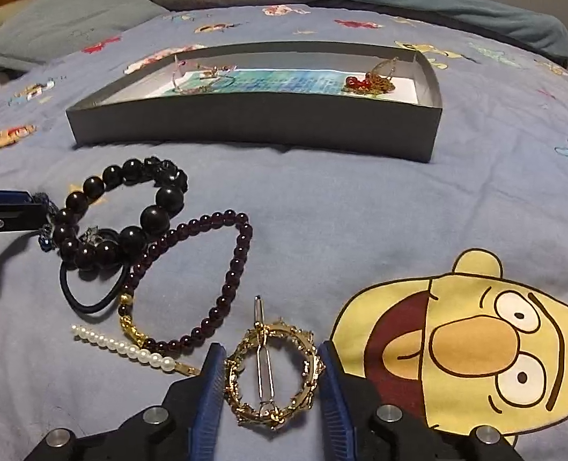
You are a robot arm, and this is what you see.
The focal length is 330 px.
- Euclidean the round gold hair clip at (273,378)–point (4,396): 0.132 meters
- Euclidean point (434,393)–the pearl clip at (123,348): 0.122 meters
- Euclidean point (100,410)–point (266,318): 0.078 meters
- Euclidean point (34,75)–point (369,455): 0.915 meters
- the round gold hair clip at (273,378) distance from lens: 0.107 meters
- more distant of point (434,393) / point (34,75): point (34,75)
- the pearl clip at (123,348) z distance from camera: 0.118 meters
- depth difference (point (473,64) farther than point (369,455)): 0.380 meters
